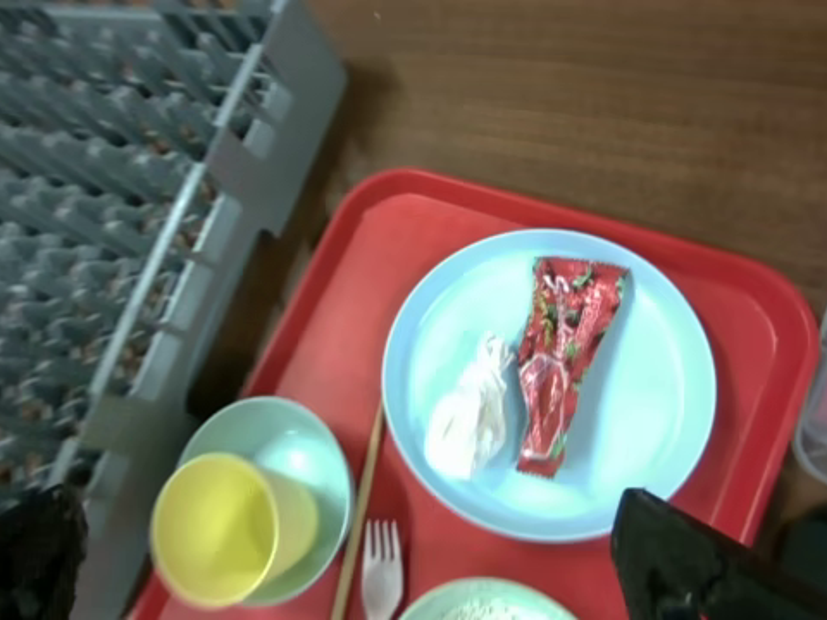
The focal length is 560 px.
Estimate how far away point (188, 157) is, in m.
0.479
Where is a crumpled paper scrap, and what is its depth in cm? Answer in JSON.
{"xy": [471, 414], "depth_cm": 34.0}
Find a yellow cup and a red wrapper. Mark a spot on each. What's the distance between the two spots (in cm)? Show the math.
Yellow cup: at (216, 527), depth ~ 31.7 cm
Red wrapper: at (559, 352), depth ~ 33.2 cm
Difference across the image ~ 22.4 cm
Depth difference = 33.2 - 31.7 = 1.5 cm
Total distance = sqrt(difference across the image**2 + depth difference**2) = sqrt(22.4**2 + 1.5**2) = 22.5 cm
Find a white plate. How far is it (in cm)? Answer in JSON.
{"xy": [629, 414], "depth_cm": 31.7}
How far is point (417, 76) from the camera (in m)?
0.450
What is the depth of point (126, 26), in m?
0.461
